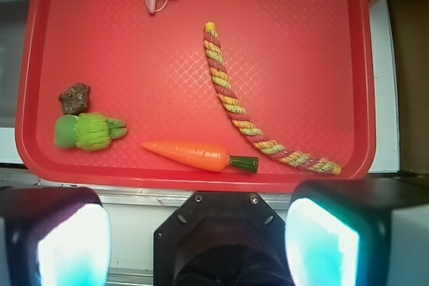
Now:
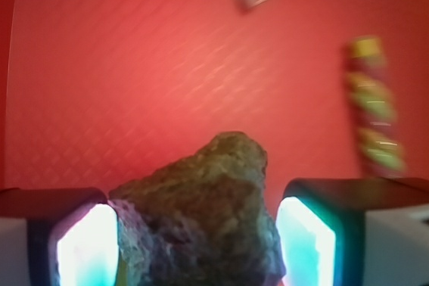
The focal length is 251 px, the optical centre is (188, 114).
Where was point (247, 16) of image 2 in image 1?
[153, 17]
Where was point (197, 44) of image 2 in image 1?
[129, 31]
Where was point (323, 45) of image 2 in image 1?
[192, 28]
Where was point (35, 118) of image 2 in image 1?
[54, 68]
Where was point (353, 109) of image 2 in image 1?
[207, 59]
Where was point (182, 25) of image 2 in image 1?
[122, 23]
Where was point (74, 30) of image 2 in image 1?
[73, 28]
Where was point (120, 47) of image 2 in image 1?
[93, 34]
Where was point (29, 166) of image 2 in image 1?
[50, 90]
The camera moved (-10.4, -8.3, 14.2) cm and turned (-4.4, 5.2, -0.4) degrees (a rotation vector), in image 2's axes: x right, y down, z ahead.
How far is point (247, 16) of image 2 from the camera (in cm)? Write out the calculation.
Same point in image 1: (153, 17)
Lens distortion: small
Without the rotation = (153, 17) rotated by (4.4, -5.2, 0.4) degrees = (129, -8)
Disparity in x = 129 - 247 = -118 px
Pixels from centre = 129 - 188 = -59 px
Depth = (focal length * move right - pixels from centre * move ahead) / disparity = (251 * (-10.4) - (-59) * 14.2) / (-118) = (-2610.4 - (-837.8)) / (-118) = -1772.6 / (-118) = 15.0 cm
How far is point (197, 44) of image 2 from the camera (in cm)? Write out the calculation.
Same point in image 1: (129, 31)
Lens distortion: small
Without the rotation = (129, 31) rotated by (4.4, -5.2, 0.4) degrees = (103, 6)
Disparity in x = 103 - 197 = -94 px
Pixels from centre = 103 - 188 = -85 px
Depth = (focal length * move right - pixels from centre * move ahead) / disparity = (251 * (-10.4) - (-85) * 14.2) / (-94) = (-2610.4 - (-1207)) / (-94) = -1403.4 / (-94) = 14.9 cm
